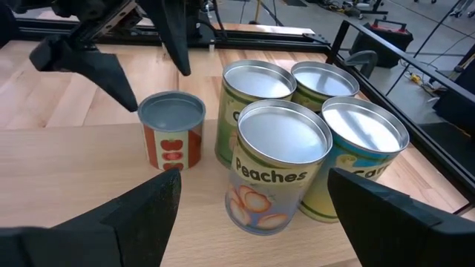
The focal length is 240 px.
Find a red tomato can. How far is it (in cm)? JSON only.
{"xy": [172, 129], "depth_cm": 22.2}
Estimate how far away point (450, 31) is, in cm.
375.4
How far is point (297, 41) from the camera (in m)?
0.641
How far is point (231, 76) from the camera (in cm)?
21.9
